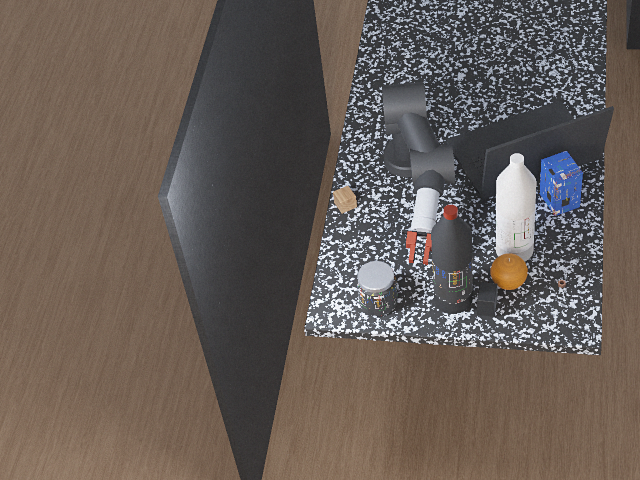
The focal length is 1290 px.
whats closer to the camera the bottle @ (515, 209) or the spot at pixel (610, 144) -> bottle @ (515, 209)
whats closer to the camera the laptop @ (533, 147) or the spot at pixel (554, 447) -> laptop @ (533, 147)
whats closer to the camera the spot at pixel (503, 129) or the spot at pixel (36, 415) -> spot at pixel (503, 129)
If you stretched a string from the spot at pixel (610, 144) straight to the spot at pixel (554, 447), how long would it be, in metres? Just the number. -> 1.22
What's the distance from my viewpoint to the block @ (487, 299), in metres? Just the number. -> 2.88
